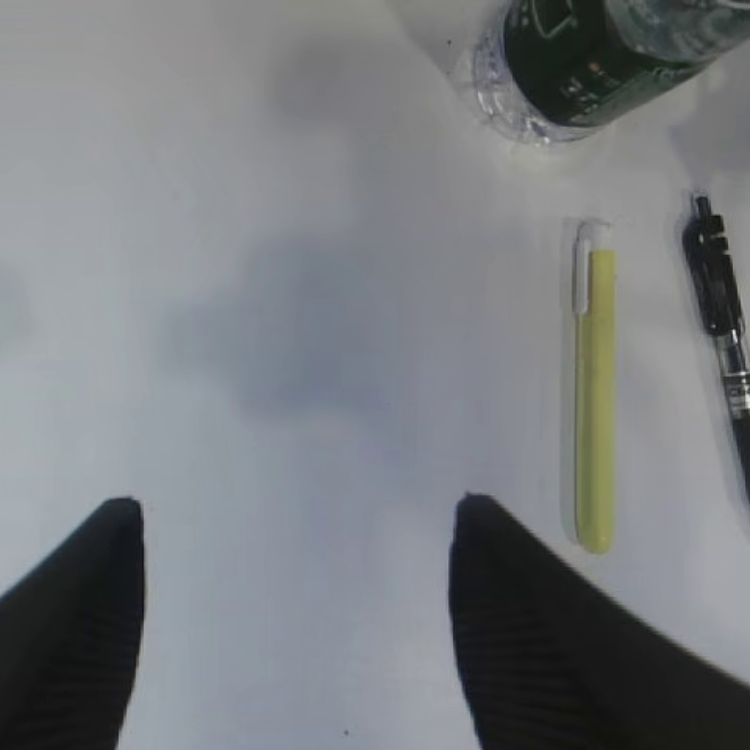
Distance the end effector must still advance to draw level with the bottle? 0.180 meters
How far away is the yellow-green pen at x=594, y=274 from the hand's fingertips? 0.229 meters
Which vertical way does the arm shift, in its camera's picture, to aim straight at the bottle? Up
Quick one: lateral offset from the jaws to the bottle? Right: 0.089 meters
